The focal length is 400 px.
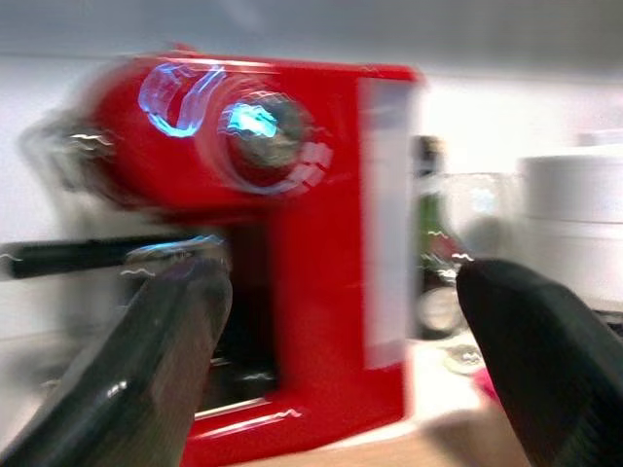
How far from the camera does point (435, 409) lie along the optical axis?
0.322m

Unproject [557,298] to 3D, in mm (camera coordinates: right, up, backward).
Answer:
(43, -12, -68)

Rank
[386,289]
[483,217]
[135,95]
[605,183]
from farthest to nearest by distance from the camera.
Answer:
[483,217] > [605,183] > [386,289] > [135,95]

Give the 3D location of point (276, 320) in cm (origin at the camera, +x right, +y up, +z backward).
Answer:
(-2.4, -6.3, -28.0)

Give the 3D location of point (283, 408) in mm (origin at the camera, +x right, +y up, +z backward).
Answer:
(-19, -122, -272)

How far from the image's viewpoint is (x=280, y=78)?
23.8cm

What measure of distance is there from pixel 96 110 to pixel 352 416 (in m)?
0.267

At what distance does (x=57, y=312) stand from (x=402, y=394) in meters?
0.350

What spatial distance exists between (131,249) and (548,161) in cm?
42.5

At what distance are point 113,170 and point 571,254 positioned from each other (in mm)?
434

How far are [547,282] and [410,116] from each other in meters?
0.231

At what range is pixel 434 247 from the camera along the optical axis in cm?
42.5

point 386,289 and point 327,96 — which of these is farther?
point 386,289

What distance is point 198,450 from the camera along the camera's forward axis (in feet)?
0.814

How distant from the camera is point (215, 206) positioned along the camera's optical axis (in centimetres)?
24.2

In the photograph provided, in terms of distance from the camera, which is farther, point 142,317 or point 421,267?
point 421,267

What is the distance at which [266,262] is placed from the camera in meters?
0.282

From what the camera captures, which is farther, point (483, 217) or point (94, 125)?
point (483, 217)

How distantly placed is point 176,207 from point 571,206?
1.290 ft

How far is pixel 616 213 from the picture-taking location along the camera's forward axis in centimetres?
38.0

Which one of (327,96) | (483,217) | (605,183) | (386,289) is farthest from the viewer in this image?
(483,217)

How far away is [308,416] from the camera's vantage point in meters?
0.275

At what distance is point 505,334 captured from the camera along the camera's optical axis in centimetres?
7.8
